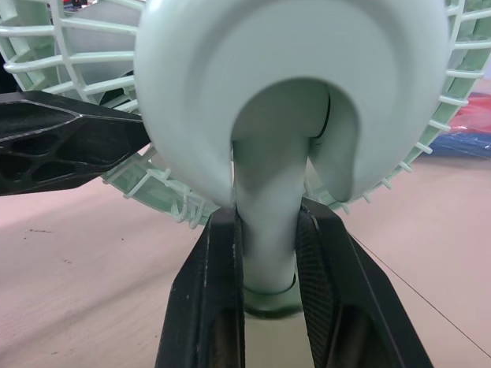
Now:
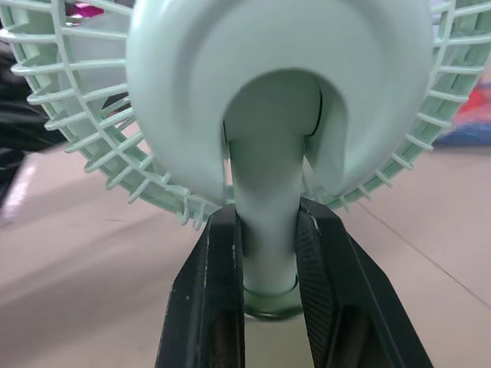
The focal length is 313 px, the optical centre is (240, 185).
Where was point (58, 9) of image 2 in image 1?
moved
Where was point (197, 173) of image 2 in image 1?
moved
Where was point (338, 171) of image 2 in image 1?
moved
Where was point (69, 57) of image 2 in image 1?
moved
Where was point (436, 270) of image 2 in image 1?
[424, 302]
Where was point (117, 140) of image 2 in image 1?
moved
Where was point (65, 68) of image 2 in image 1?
moved
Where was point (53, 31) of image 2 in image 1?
moved
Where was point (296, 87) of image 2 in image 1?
moved
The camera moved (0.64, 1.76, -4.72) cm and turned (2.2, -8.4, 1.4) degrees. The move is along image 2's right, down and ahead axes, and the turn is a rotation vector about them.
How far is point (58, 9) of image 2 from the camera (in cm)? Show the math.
Match in image 1: it moved, so can't triangulate
Depth by eye ≈ 7.4 cm
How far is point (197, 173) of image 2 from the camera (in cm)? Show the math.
Match in image 1: it moved, so can't triangulate
Depth by eye ≈ 6.2 cm
